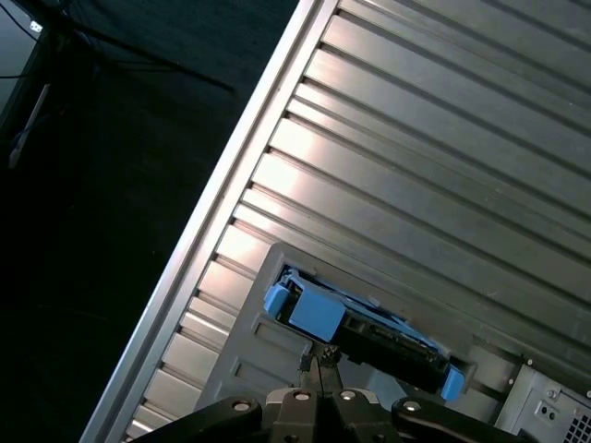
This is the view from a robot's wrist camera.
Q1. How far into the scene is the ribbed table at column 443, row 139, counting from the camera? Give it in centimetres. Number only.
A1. 36.3

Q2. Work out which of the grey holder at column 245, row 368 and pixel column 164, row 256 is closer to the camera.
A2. grey holder at column 245, row 368

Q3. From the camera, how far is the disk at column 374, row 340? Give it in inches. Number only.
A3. 8.1

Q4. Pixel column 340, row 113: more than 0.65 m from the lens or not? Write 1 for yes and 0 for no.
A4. 0

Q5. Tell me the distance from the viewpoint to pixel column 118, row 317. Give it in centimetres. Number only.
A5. 115.8

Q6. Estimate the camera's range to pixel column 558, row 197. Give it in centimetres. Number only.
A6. 36.1

